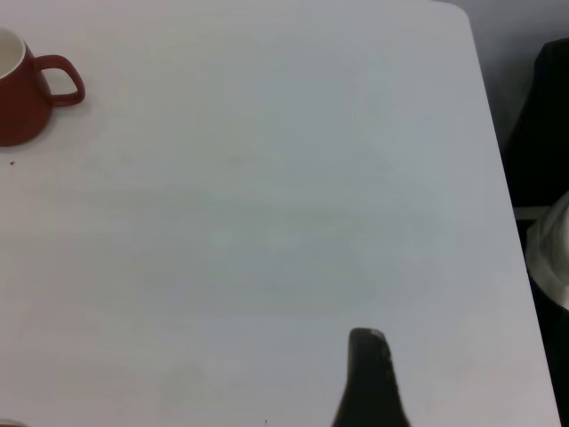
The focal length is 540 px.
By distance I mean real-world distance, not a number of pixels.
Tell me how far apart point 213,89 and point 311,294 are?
0.26 meters

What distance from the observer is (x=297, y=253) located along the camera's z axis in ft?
1.68

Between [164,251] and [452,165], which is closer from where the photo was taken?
[164,251]

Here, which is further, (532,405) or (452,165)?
(452,165)

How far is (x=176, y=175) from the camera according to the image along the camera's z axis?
1.783 ft

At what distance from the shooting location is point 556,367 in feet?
2.61

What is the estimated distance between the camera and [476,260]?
0.52 metres

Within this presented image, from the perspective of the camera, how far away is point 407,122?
23.76 inches

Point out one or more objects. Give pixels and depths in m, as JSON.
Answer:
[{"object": "red cup", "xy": [23, 107], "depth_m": 0.512}]

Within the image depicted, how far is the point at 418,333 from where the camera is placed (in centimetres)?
48.1

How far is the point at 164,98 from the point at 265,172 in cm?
14.4

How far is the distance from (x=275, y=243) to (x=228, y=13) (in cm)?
32.0

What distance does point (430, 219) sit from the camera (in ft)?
1.78

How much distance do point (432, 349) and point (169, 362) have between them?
226 mm

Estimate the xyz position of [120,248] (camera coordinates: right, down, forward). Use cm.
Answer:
(-14.6, 2.8, 49.9)

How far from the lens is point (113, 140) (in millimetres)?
559

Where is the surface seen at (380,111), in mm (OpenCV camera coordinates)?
(114, -120, 609)

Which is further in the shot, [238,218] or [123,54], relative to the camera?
[123,54]
